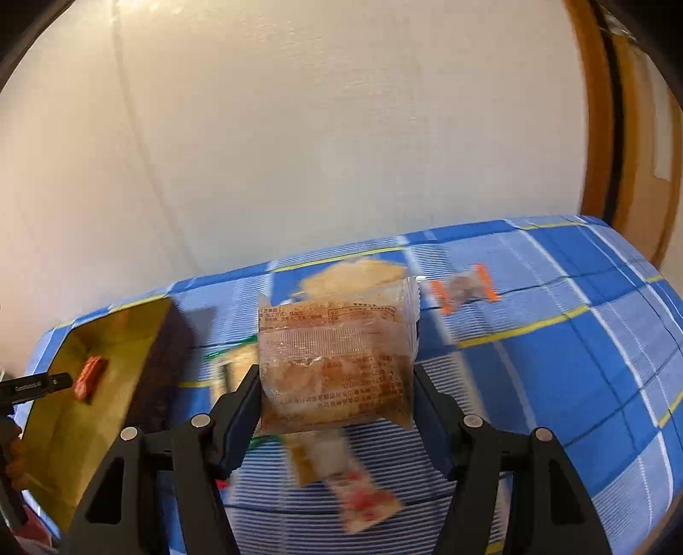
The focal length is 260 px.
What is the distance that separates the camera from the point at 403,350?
0.356 feet

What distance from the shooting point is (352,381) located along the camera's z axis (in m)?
0.099

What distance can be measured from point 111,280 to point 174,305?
31.2cm

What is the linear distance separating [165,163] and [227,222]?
0.443ft

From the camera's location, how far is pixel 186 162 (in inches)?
11.11

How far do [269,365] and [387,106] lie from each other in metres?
0.323

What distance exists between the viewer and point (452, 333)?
0.203 metres

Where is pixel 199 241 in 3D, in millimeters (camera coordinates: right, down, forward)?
(-209, -86, 362)

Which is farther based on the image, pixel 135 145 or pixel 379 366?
pixel 135 145

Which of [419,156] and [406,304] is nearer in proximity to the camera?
[406,304]

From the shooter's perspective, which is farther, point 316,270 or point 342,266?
point 316,270

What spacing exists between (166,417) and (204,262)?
0.880ft

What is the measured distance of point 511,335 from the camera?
7.28 inches

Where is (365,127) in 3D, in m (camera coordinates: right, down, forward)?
(0.037, -0.214, 0.279)

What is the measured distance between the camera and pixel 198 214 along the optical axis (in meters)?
0.334

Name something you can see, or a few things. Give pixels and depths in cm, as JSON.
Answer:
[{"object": "orange-ended wrapper", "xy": [463, 287], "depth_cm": 21.7}]

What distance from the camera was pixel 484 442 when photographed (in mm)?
59

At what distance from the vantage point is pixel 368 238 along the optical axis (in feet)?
1.242
